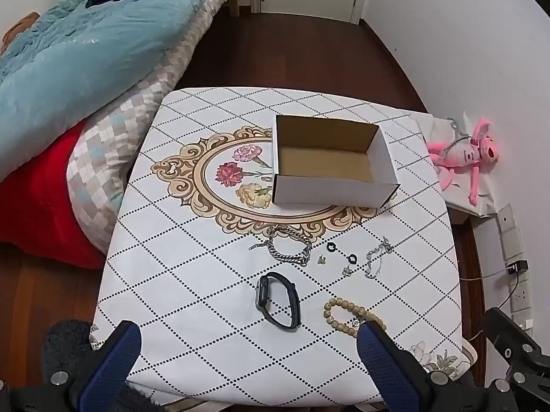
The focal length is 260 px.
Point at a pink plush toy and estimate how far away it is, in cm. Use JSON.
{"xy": [459, 151], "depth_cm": 64.4}
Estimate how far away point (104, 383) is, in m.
0.072
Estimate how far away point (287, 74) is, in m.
1.159
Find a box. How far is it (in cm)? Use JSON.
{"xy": [329, 162], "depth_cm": 40.5}
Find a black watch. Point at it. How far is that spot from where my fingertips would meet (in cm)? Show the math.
Where the fingertips would meet: pixel (246, 314), depth ≈ 13.1 cm
Black watch: pixel (262, 287), depth ≈ 30.8 cm
Forward = object depth − fingertip depth = 30.8 − 13.1 = 17.7 cm
Right of the fingertips ≈ 1.8 cm
Down from the fingertips ≈ 1.5 cm
Straight-line distance = √(forward² + right² + down²) = √(17.7² + 1.8² + 1.5²) = 17.9 cm
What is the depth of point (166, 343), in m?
0.312
